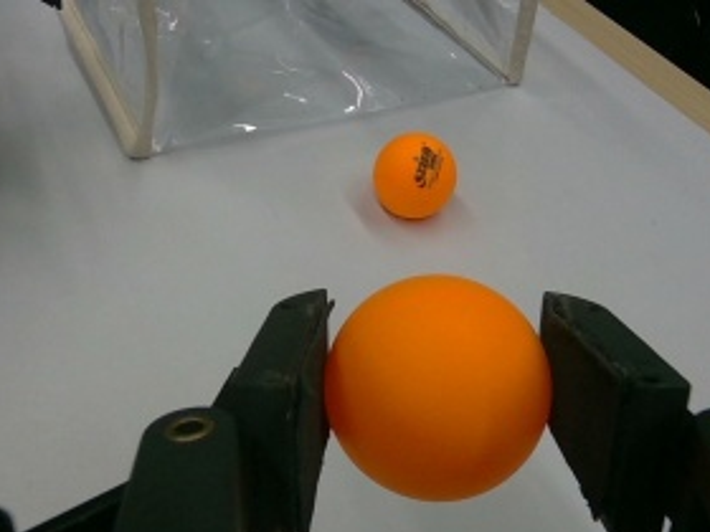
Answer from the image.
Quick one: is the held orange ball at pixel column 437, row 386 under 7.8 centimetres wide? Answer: Yes.
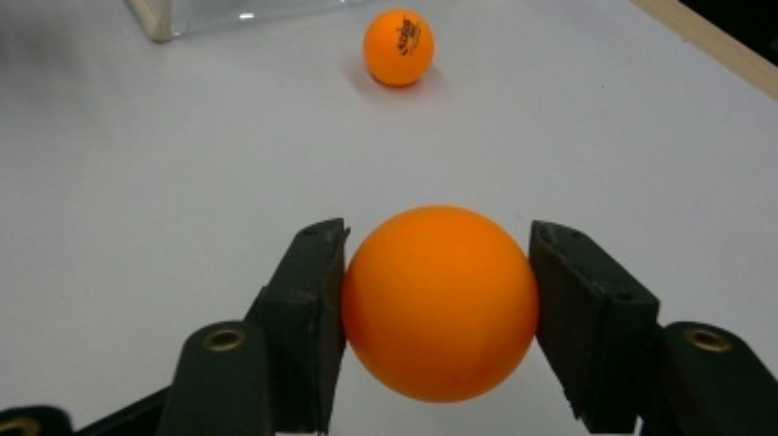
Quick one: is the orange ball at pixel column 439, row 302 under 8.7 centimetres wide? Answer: Yes.
